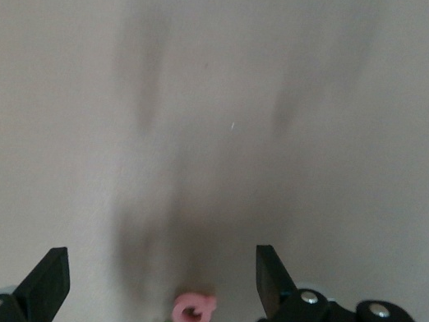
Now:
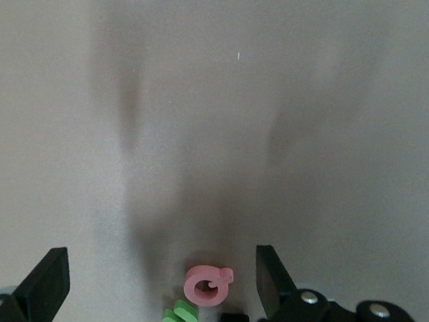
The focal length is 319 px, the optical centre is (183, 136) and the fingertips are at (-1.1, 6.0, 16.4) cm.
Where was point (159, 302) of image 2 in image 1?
out of view
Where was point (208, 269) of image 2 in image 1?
[194, 296]
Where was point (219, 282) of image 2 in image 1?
[203, 308]
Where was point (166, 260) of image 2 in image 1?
[156, 282]
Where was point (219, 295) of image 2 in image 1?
[203, 320]
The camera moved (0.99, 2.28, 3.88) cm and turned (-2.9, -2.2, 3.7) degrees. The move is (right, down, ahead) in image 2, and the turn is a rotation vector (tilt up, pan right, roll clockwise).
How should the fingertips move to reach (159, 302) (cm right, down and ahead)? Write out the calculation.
Same point in image 1: out of view, so can't triangulate
Depth ≈ 25.7 cm
Right of the camera ≈ -1.9 cm
Down from the camera ≈ 13.6 cm
From the fingertips = (right, down, depth) − fingertips = (-1.9, 13.6, 25.7) − (-1.1, 6.0, 16.4) = (-0.8, 7.6, 9.3) cm
Would closing now pinch that exact spot? no
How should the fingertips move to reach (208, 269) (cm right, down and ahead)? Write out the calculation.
Same point in image 1: (194, 296)
Lens distortion: small
Corrected for the turn = (194, 296) rotated by (2.9, 2.2, -3.7) degrees = (215, 275)
Parallax in x = 215 − 208 = 7 px, too small to triangulate
Depth ≈ 23.5 cm
Right of the camera = (x − centre x) × depth / focal length = (208 − 183) × 23.5 / 319 = 1.8 cm
Down from the camera = (y − centre y) × depth / focal length = (269 − 136) × 23.5 / 319 = 9.8 cm
From the fingertips = (right, down, depth) − fingertips = (1.8, 9.8, 23.5) − (-1.1, 6.0, 16.4) = (2.9, 3.8, 7.1) cm
Would closing now pinch that exact spot? no
